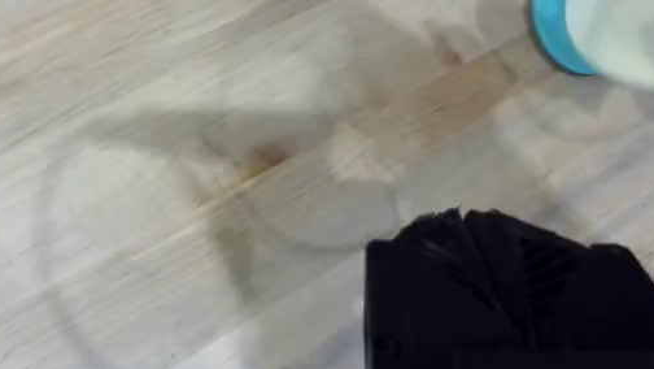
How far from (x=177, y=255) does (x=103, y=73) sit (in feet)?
0.438

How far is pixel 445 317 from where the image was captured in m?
0.135

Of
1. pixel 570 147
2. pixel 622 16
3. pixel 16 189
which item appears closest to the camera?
pixel 622 16

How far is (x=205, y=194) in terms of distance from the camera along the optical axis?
34.6 centimetres

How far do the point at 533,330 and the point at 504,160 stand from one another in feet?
0.949

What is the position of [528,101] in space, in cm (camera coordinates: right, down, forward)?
(17.5, -7.2, 40.1)

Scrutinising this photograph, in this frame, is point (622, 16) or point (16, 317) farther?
point (16, 317)

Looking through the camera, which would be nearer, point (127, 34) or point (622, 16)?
point (622, 16)

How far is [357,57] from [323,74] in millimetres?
30

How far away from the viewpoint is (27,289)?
1.063 ft

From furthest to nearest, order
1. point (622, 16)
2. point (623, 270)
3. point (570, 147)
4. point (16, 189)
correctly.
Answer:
point (570, 147) > point (16, 189) > point (622, 16) > point (623, 270)

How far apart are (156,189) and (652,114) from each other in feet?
1.452

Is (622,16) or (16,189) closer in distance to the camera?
(622,16)

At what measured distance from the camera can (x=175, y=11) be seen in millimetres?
337

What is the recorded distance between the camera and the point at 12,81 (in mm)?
317

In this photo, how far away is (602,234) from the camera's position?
16.59 inches

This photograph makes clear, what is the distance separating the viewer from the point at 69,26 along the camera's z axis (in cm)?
32.3

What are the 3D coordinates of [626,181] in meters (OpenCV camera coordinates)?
(0.279, -0.003, 0.426)

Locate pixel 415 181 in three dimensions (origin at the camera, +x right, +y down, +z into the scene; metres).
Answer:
(0.073, -0.003, 0.380)

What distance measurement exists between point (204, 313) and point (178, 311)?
1.8 centimetres

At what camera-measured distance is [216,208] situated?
1.140 feet

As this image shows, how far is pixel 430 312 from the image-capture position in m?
0.136

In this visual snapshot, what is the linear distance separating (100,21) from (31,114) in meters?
0.076
